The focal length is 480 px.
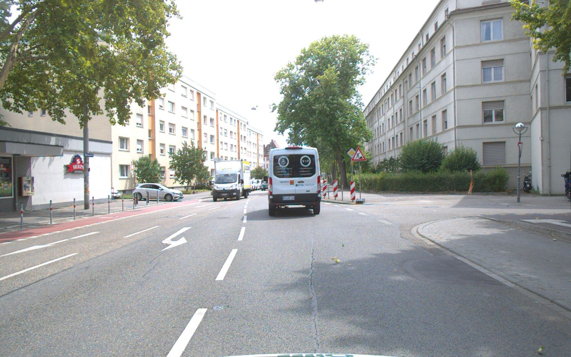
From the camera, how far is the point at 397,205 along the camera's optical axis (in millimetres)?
22552

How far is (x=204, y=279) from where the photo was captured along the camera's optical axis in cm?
718

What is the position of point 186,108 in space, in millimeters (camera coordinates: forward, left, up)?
(69849, 15127, 9345)

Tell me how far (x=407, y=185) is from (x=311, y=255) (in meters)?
26.2

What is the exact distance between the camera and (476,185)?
29.7 meters

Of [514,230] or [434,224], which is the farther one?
[434,224]

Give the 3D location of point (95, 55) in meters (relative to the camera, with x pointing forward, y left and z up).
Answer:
(18.41, 7.44, 4.38)

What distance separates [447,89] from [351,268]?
118 ft

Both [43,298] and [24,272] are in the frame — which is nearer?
[43,298]

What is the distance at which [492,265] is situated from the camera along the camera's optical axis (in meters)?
8.12

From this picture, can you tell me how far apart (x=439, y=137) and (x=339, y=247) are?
36.0 metres

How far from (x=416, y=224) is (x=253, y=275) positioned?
8070 mm

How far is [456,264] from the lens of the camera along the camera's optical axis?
839cm

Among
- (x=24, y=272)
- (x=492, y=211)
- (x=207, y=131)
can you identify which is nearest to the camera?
(x=24, y=272)

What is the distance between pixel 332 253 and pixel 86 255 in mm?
4909

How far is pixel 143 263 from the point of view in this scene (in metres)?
8.69

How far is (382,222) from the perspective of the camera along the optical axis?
590 inches

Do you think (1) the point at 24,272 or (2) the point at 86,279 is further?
(1) the point at 24,272

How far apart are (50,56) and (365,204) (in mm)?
17524

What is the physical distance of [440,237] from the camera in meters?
11.4

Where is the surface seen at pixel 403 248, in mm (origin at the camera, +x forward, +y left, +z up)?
(9899, -2325, -1440)

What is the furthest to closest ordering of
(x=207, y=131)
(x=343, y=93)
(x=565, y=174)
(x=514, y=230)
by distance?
(x=207, y=131) → (x=343, y=93) → (x=565, y=174) → (x=514, y=230)

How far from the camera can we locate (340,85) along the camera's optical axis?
174 feet
